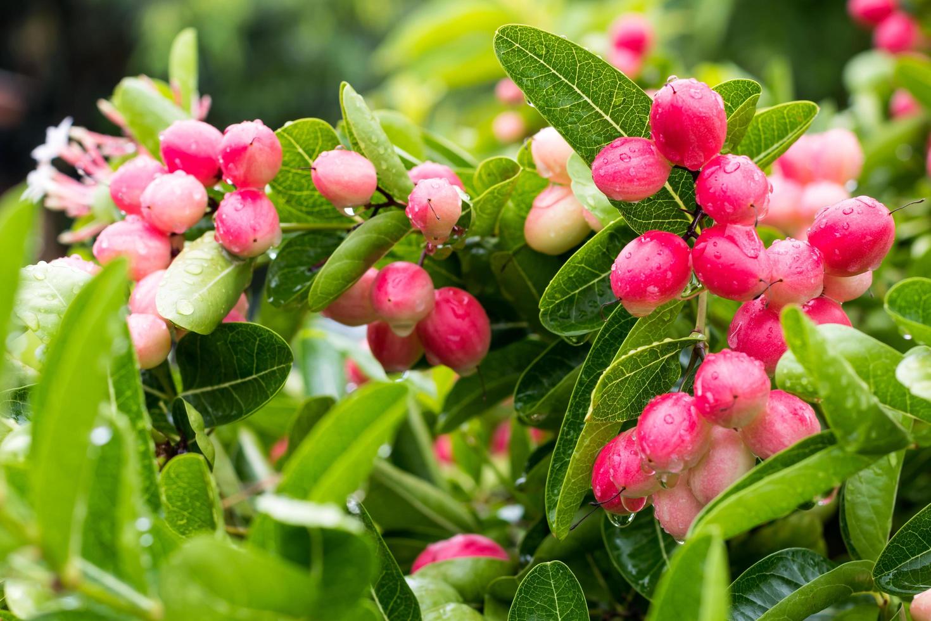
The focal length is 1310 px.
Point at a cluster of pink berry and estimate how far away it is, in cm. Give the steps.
Position in the image: (184, 208)
Opposite edges: (126, 319), (247, 122)
Size in the image = sqrt((247 - 126)^2 + (319 - 122)^2) = 231 px
Real size: about 5.4 cm
Depth = focal length * real size / size in the image = 1310 * 5.4 / 231 = 30.6 cm
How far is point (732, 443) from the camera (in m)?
0.27
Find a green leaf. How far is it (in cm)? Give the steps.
Position in the image: (73, 412)
Opposite edges: (51, 565), (110, 263)
Size in the image = sqrt((110 - 51)^2 + (565 - 263)^2) = 308 px
Real size: about 5.1 cm
Depth = focal length * real size / size in the image = 1310 * 5.1 / 308 = 21.7 cm
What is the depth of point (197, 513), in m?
0.26
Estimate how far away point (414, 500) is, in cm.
36.6
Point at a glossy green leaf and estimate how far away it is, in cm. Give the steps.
Position in the image: (232, 371)
Opposite edges: (180, 394), (289, 348)
Size in the image = sqrt((289 - 180)^2 + (394 - 348)^2) = 118 px
Real size: about 2.8 cm
Depth = focal length * real size / size in the image = 1310 * 2.8 / 118 = 31.1 cm
